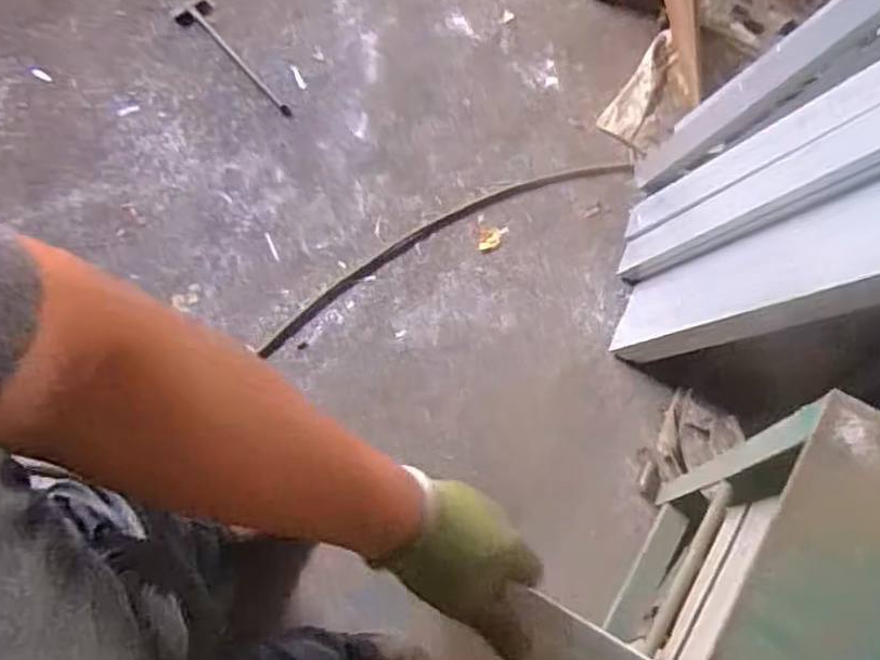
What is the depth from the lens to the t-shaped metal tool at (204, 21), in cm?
164.7
